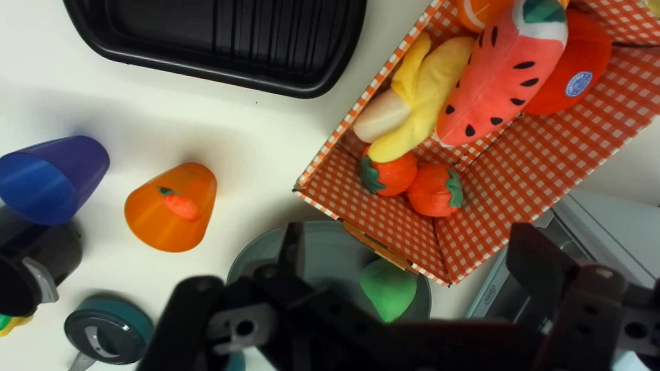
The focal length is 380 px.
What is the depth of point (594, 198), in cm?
36.0
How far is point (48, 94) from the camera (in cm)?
38.5
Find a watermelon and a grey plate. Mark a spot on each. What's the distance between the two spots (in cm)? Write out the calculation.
Watermelon: at (521, 40), depth: about 21.8 cm
Grey plate: at (337, 256), depth: about 46.0 cm
Difference across the image: about 19.8 cm
Depth difference = 46.0 - 21.8 = 24.2 cm
Total distance = sqrt(difference across the image^2 + depth difference^2) = sqrt(19.8^2 + 24.2^2) = 31.3 cm
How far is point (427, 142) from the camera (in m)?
0.38
